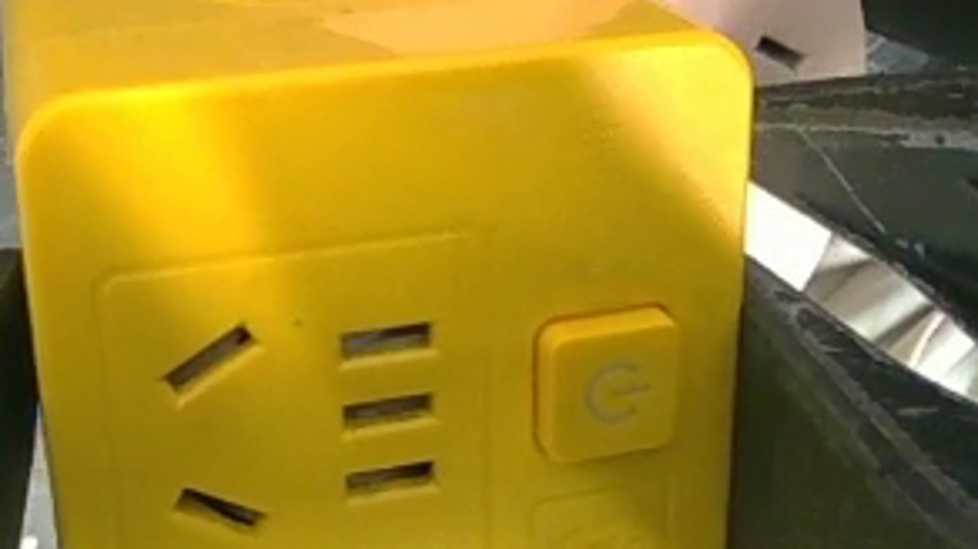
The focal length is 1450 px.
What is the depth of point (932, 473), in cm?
8.9
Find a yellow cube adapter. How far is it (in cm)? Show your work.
Position in the image: (380, 138)
Opposite edges: (39, 355), (738, 278)
Size in pixels = sqrt((738 - 39)**2 + (355 - 278)**2) = 703 px
True size ~ 5.6 cm
Depth = focal length * true size / size in pixels = 1450 * 5.6 / 703 = 11.6 cm
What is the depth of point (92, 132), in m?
0.104
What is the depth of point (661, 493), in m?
0.124
